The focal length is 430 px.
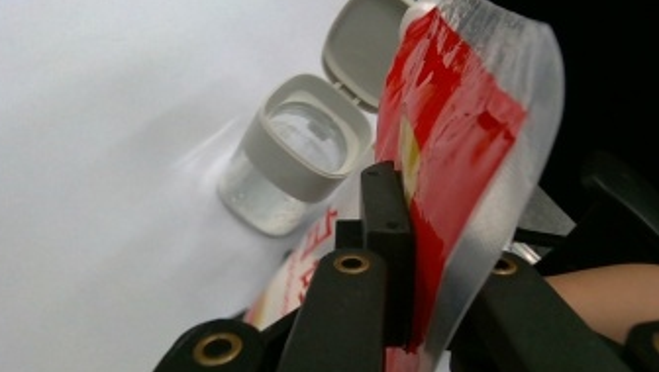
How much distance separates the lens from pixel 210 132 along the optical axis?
366 millimetres

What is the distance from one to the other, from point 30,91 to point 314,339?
340mm

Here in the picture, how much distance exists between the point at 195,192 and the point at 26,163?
0.107 m

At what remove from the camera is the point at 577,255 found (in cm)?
56.2

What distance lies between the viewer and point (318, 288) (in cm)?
6.9

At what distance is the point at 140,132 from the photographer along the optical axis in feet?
1.102

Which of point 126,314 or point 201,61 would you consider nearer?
point 126,314

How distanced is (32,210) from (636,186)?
60.0cm

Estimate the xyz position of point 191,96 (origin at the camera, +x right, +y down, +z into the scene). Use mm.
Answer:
(-118, -76, 373)

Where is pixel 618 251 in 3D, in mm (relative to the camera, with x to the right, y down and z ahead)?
(372, 85, 522)

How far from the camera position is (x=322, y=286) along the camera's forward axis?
0.228 feet

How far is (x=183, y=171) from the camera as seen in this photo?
0.336 m

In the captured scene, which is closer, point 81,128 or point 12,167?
point 12,167

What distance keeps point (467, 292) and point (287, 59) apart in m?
0.416

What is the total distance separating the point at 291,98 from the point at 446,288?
252mm

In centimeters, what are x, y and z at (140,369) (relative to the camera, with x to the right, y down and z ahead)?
(-11.4, 11.1, 26.2)

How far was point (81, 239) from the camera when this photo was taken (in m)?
0.282

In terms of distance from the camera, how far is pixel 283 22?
0.474 meters

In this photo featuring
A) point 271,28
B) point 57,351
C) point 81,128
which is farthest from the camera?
point 271,28

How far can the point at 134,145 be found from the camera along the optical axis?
329 millimetres

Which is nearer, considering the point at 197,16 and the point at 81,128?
the point at 81,128

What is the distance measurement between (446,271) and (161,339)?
0.253m

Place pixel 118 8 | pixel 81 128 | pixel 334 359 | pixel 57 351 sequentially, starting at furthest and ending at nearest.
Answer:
pixel 118 8
pixel 81 128
pixel 57 351
pixel 334 359
